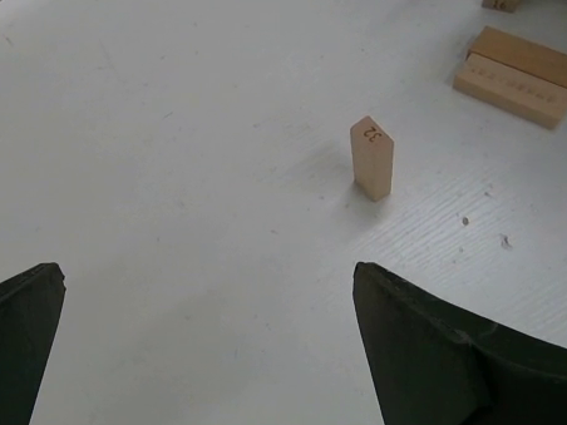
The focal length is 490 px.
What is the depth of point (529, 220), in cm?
31.9
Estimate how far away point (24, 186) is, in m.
0.450
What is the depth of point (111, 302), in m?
0.383
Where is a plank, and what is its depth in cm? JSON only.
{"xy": [508, 88], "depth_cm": 34.0}
